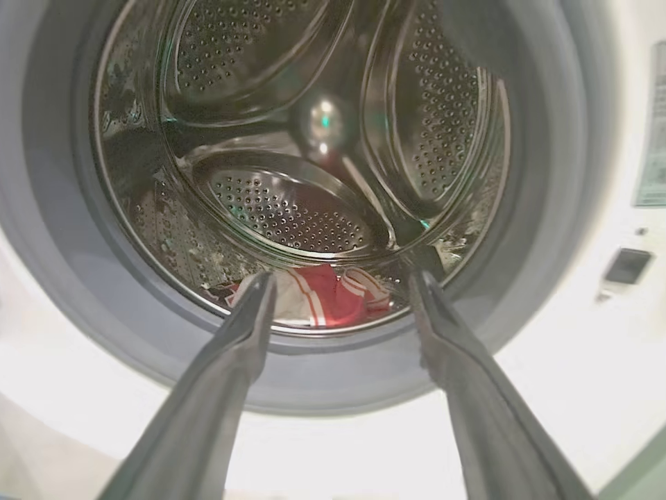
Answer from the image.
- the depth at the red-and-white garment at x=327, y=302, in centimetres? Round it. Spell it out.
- thirty-nine centimetres
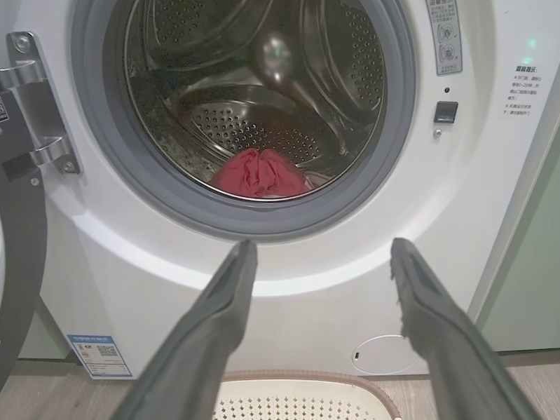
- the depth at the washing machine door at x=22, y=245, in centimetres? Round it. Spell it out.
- thirty-five centimetres
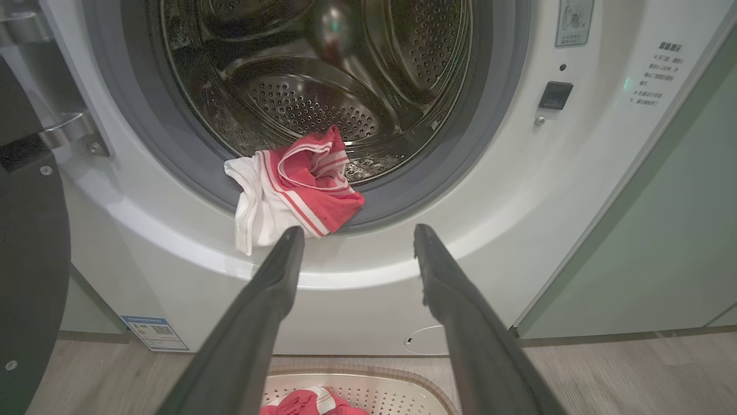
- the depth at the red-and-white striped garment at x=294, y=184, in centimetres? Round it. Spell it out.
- thirty-one centimetres
